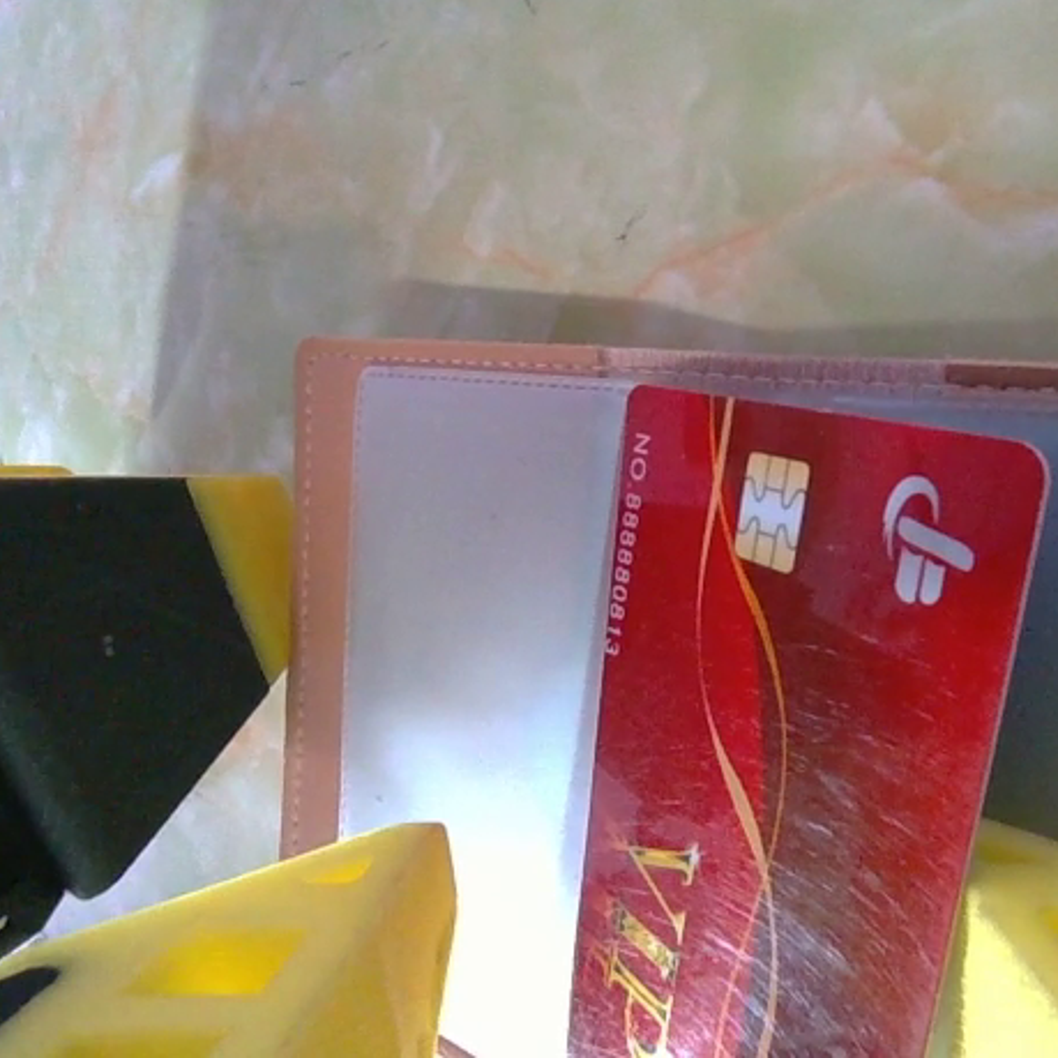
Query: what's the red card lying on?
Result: a tan holder with clear plastic sleeves
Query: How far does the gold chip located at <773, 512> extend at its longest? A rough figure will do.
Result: Around 0.01 m, longest side.
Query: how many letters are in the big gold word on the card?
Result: three
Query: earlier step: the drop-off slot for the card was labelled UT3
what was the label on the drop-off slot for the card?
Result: UT3
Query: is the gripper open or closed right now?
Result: it's open, with its yellow fingers spread apart.
